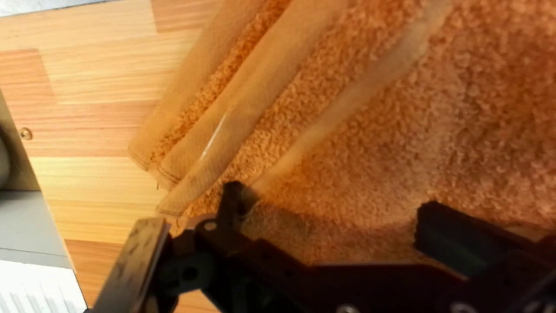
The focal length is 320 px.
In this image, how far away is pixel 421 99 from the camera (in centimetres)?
12.5

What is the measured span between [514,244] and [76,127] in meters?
0.203

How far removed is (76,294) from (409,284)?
24.4 centimetres

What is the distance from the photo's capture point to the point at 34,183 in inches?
13.45

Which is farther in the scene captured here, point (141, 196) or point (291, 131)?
point (141, 196)

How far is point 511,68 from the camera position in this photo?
114mm

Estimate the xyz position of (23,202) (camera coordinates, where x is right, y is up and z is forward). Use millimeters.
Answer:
(-255, -46, 320)

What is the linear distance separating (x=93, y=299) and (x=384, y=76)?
24.5 centimetres

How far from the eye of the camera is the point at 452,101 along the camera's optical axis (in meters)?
0.123

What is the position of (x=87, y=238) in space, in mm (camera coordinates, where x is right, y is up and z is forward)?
(-124, -53, 207)

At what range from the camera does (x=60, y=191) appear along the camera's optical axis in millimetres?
197

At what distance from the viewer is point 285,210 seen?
15.4cm

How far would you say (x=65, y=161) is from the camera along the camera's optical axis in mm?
186

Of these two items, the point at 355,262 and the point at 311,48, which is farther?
the point at 355,262

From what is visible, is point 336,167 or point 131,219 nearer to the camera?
point 336,167

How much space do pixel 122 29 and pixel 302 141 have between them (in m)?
0.096

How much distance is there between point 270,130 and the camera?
0.465 ft

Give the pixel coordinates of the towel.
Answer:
(369, 130)
